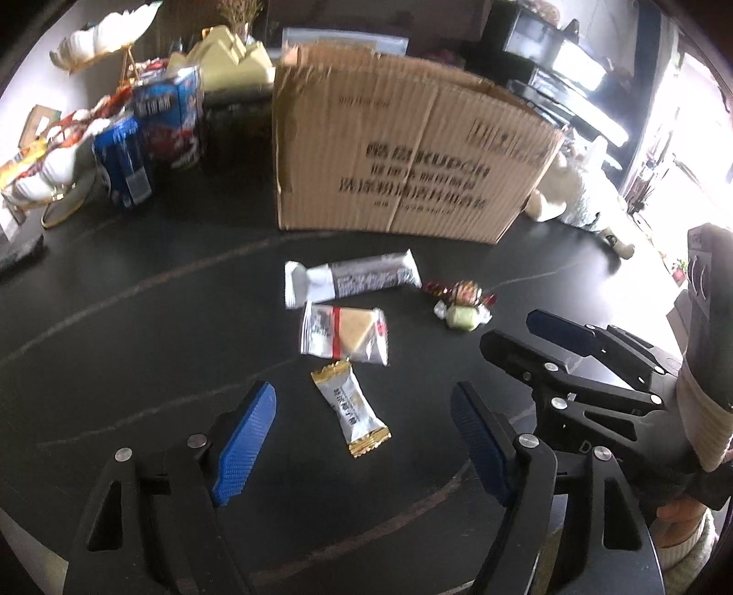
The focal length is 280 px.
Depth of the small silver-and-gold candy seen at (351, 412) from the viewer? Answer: 6.2 inches
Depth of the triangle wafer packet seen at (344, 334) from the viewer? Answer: 7.4 inches
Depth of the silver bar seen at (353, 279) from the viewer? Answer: 8.1 inches
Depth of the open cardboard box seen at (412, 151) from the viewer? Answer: 7.1 inches
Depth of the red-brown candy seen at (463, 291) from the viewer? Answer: 8.5 inches
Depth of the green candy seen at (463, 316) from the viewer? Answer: 8.3 inches
